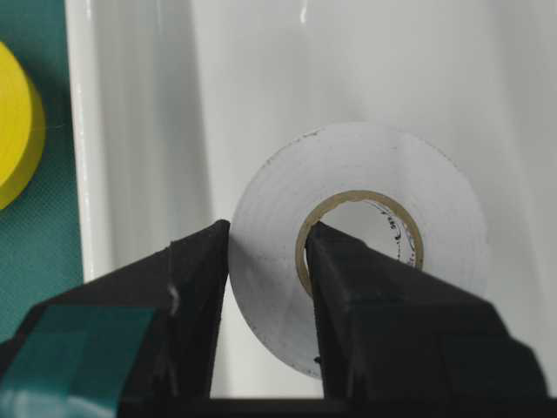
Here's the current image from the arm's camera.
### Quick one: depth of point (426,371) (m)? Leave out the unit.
0.078

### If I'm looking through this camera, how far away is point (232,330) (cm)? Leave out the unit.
20.7

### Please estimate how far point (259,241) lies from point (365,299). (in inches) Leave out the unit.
2.3

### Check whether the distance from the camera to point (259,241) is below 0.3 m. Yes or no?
Yes.

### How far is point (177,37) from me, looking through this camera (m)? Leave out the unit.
0.219

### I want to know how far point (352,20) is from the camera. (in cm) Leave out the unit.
23.0

